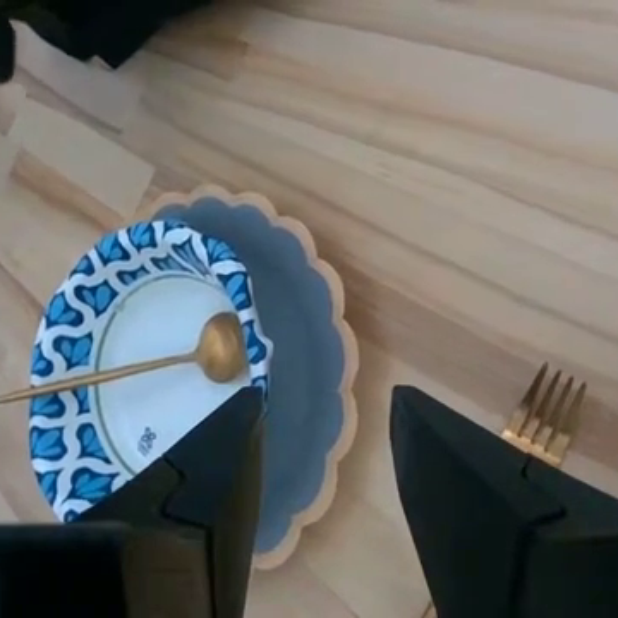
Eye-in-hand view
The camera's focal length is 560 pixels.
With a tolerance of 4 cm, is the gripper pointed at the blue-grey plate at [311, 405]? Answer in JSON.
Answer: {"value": false}
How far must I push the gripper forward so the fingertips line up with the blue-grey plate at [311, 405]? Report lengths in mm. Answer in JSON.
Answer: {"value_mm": 148}
